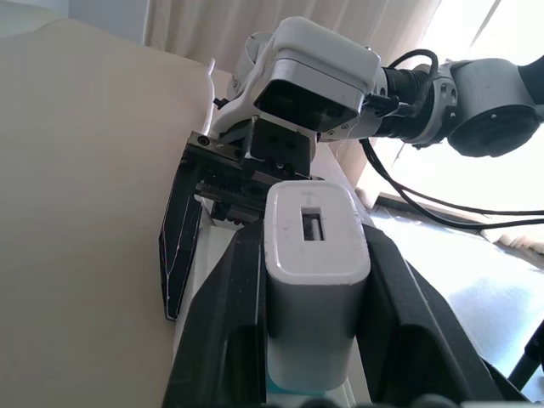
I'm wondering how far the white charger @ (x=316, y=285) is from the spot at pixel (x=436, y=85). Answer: ~267 mm
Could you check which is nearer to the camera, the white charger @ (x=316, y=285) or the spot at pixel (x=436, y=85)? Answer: The white charger @ (x=316, y=285)
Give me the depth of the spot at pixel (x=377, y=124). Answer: ~269 mm
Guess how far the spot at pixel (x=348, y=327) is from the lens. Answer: ~75 mm
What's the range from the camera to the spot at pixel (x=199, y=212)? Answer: ~155 mm
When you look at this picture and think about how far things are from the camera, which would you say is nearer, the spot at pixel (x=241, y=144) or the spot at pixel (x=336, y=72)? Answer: The spot at pixel (x=336, y=72)
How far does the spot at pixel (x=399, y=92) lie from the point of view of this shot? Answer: ~264 mm
